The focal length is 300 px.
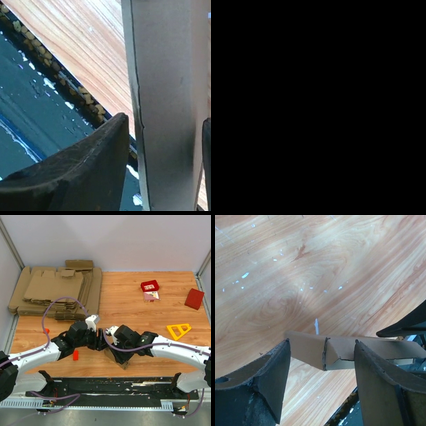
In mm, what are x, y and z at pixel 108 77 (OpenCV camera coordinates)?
(3, -21, 224)

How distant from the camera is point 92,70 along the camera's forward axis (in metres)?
0.227

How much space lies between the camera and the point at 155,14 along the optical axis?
99 mm

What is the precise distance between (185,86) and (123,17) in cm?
3.7

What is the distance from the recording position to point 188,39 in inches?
4.27

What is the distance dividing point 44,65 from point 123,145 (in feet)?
0.438

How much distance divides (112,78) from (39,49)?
0.212ft

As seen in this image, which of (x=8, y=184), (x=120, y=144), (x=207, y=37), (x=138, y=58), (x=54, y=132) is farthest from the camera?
(x=54, y=132)

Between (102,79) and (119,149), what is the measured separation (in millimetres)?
104

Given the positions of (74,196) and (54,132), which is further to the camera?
(54,132)

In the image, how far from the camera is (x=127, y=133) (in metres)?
0.149

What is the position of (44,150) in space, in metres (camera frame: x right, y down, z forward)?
(-0.050, 0.039, 0.280)

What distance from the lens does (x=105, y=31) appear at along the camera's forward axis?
209mm

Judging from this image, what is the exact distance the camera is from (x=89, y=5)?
205mm

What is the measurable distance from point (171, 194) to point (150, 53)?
67 millimetres

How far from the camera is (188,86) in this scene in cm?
11.7

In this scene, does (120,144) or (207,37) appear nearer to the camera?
(120,144)

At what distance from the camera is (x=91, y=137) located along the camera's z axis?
0.115 metres

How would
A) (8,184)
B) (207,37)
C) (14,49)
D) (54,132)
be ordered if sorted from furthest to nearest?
(54,132), (14,49), (207,37), (8,184)

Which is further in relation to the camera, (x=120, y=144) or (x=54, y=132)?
(x=54, y=132)

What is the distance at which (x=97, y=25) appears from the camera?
0.686 ft

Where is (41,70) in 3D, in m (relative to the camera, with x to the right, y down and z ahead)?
(-0.048, -0.028, 0.248)
